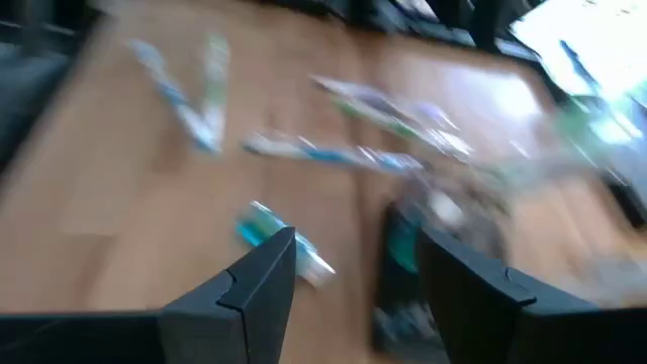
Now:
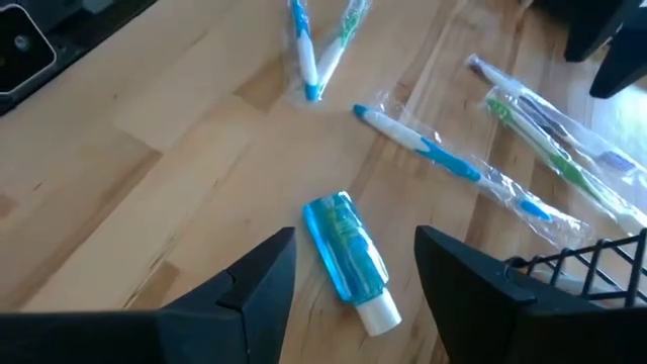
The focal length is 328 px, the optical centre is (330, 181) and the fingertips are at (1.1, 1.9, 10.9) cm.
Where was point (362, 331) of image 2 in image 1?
[310, 287]
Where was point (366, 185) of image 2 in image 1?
[271, 192]
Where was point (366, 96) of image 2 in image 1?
[249, 134]
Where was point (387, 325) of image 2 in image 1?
[325, 276]
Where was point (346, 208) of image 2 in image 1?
[263, 211]
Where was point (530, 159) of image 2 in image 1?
[376, 131]
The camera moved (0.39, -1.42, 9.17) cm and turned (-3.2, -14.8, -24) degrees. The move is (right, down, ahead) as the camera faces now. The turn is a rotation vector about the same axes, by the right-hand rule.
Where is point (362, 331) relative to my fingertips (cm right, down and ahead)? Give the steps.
In image 1: (310, 287)
Lens distortion: small
Without the rotation = (310, 287) rotated by (3.2, 14.8, 24) degrees = (355, 268)
Parallax in y = 268 - 331 = -63 px
Pixels from centre = 268 - 181 = 87 px
Depth = (focal length * move down - pixels from centre * move ahead) / parallax = (328 * (-1.42) - 87 * 9.17) / (-63) = (-465.76 - 797.79) / (-63) = -1263.55 / (-63) = 20.1 cm
Right of the camera = (x - centre x) * depth / focal length = (362 - 330) * 20.1 / 328 = 2.0 cm
Down from the camera = (y - centre y) * depth / focal length = (331 - 181) * 20.1 / 328 = 9.2 cm
Offset = (right, down, depth) - fingertips = (2.0, 9.2, 20.1) - (1.1, 1.9, 10.9) = (0.9, 7.3, 9.2) cm
Between the fingers? no
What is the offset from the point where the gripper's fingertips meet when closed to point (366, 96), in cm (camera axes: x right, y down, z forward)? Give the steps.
In image 1: (249, 134)
Lens distortion: small
Without the rotation = (249, 134) rotated by (3.2, 14.8, 24) degrees = (362, 105)
Parallax in y = 105 - 96 = 9 px, too small to triangulate
Depth: about 27.6 cm
Right of the camera = (x - centre x) * depth / focal length = (366 - 330) * 27.6 / 328 = 3.0 cm
Down from the camera = (y - centre y) * depth / focal length = (96 - 181) * 27.6 / 328 = -7.2 cm
Offset = (right, down, depth) - fingertips = (3.0, -7.2, 27.6) - (1.1, 1.9, 10.9) = (1.9, -9.1, 16.7) cm
Between the fingers? no
